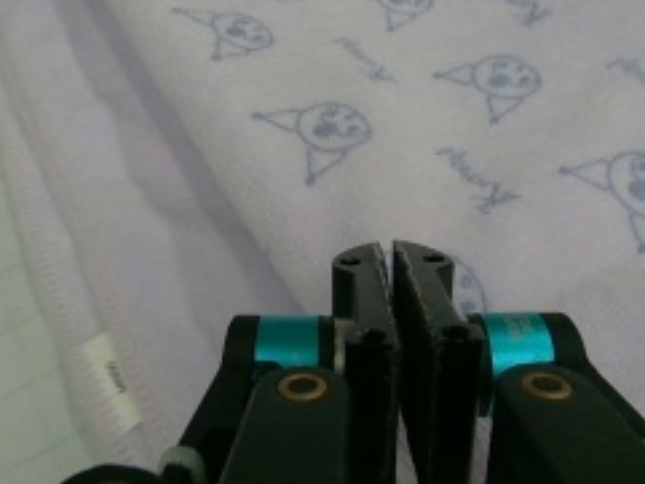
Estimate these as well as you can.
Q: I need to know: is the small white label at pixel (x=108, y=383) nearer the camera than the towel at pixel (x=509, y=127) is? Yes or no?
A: yes
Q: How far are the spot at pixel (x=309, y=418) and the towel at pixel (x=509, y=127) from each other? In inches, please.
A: 5.6 in
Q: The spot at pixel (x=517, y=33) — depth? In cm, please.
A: 20.4 cm
